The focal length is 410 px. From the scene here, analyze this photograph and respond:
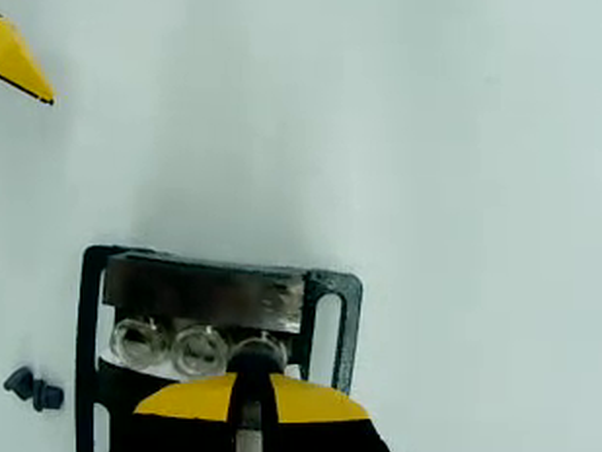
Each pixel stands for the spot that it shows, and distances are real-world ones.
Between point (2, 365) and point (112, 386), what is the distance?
10.3 centimetres

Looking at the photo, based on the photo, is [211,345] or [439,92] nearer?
[211,345]

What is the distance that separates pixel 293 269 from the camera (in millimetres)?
191

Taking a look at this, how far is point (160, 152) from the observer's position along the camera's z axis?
0.646ft

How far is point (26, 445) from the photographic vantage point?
0.591 feet

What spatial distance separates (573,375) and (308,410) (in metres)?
0.20

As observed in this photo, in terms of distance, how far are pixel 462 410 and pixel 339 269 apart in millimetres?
105

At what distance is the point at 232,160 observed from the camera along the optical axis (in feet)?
0.65

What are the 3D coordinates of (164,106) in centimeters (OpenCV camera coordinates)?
(-7.0, -6.1, 19.9)

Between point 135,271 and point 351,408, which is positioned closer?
point 351,408

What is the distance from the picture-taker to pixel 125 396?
0.473ft

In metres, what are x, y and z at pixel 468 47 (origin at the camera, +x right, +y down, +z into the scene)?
(0.100, -0.099, 0.210)

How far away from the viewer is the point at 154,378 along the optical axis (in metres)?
0.14

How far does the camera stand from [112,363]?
145 millimetres

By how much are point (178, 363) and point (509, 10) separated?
26.7 cm

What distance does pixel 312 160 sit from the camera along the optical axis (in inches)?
7.89

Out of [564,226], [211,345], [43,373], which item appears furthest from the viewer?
[564,226]

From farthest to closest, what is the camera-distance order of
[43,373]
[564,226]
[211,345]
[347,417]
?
[564,226]
[43,373]
[211,345]
[347,417]

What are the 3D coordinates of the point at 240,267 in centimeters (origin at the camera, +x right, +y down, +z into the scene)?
(-2.4, 1.7, 16.4)

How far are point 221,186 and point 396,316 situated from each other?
4.21 inches

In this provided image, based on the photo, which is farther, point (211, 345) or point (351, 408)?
point (211, 345)

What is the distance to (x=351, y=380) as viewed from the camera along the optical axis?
193 mm

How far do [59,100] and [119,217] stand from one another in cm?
8.0
